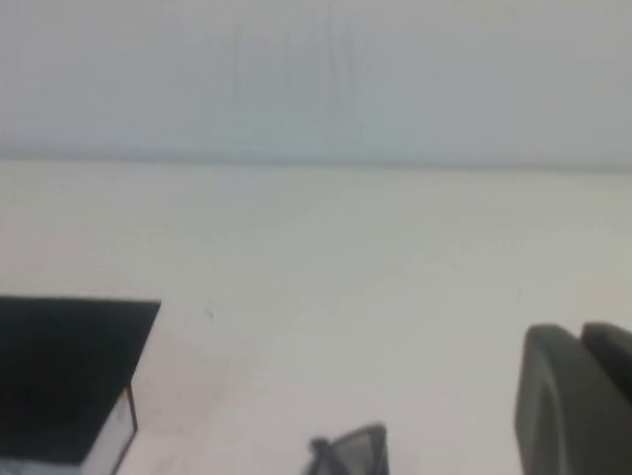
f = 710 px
<question>the depth at the pale wall at (308,54)? Report lengths in centimetres. No need to be exact.</question>
<answer>73 centimetres</answer>
<question>Please tell me the depth of the spot at pixel (235,76) as seen from the camera. Report lengths in centimetres. No need to be exact.</question>
<answer>75 centimetres</answer>
